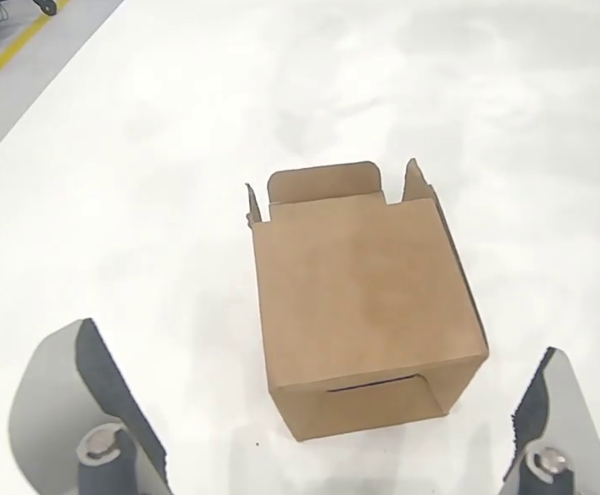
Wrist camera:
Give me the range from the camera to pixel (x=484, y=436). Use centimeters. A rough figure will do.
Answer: 18 cm
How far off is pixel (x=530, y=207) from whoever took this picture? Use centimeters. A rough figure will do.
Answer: 28 cm
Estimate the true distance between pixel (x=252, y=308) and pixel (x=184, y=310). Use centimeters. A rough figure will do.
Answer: 4 cm
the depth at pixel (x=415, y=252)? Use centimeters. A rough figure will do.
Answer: 16 cm
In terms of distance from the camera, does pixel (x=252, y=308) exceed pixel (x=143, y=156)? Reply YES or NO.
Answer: NO
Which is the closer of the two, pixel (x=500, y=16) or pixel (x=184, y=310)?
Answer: pixel (x=184, y=310)
